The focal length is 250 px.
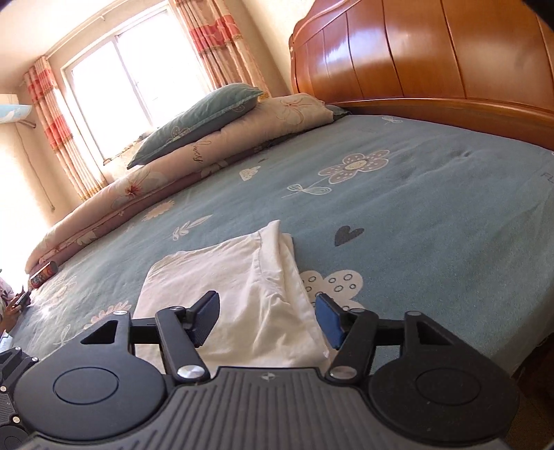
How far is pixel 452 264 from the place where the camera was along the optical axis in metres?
0.200

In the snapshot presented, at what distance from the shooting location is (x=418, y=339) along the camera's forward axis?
2.56 inches

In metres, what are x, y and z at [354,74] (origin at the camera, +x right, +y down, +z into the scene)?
(0.335, -0.638, 0.821)

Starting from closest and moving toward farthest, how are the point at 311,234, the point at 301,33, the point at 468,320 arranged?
1. the point at 468,320
2. the point at 311,234
3. the point at 301,33

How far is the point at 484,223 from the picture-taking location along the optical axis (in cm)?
21.1

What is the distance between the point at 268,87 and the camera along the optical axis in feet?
7.226

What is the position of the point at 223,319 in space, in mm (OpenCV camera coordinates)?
(-44, 81, 244)

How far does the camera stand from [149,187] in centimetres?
99.0

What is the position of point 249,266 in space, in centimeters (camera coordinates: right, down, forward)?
(-2.3, 3.4, 31.2)

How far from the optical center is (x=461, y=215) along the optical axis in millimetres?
238

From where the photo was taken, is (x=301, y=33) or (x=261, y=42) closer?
(x=301, y=33)

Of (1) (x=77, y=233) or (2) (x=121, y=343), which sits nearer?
(2) (x=121, y=343)

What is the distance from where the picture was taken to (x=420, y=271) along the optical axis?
21.5 centimetres

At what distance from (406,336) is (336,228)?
0.274 m

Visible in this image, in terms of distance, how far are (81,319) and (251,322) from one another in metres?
0.447

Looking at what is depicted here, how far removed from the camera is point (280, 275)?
273 millimetres

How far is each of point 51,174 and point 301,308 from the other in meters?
3.209

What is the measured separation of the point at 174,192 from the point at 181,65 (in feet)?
6.484

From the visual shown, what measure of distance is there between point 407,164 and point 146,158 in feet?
3.544

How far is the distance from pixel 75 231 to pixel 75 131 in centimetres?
183.1

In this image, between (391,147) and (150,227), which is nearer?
(391,147)

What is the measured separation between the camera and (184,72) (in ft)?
7.083

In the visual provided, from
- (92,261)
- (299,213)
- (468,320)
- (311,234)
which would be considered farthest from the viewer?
(92,261)
